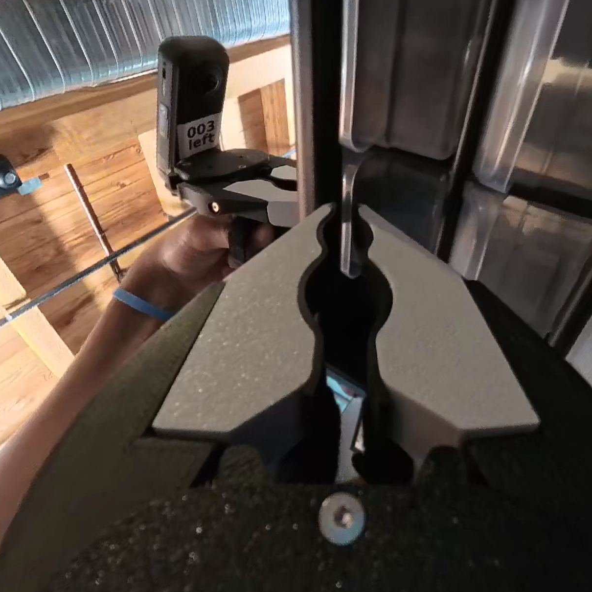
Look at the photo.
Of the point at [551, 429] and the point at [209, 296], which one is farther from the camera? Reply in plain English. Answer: As for the point at [209, 296] and the point at [551, 429], the farther away is the point at [209, 296].
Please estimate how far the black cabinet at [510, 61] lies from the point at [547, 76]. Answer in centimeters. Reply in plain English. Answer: The vector from the black cabinet at [510, 61] to the point at [547, 76] has a length of 0.9 centimetres.
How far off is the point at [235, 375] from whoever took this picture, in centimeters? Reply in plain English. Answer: In camera coordinates, the point at [235, 375] has a depth of 7.7 centimetres.
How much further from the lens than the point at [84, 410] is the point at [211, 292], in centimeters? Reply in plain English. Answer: The difference in camera distance, the point at [211, 292] minus the point at [84, 410], is 2.0 centimetres.
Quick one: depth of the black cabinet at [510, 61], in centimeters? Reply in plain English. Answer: The black cabinet at [510, 61] has a depth from the camera of 8.1 centimetres.
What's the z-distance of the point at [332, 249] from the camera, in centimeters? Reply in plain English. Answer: The z-distance from the camera to the point at [332, 249] is 12.8 centimetres.
